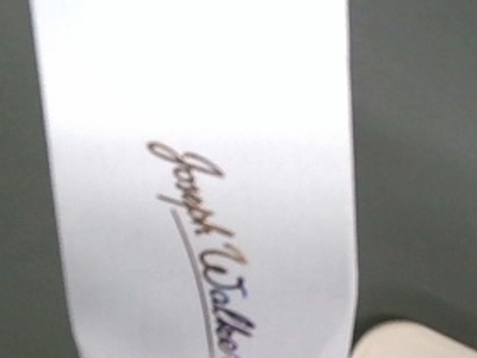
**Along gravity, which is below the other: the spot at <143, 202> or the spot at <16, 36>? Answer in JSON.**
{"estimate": "spot at <16, 36>"}

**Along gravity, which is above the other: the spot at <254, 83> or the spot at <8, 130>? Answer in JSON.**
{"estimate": "spot at <254, 83>"}

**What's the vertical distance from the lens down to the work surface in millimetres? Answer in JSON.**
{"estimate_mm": 393}

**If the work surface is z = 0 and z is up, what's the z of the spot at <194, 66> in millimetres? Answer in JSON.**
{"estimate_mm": 314}

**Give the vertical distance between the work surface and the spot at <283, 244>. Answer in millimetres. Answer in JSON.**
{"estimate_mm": 312}

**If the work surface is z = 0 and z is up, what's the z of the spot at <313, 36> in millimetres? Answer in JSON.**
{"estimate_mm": 312}

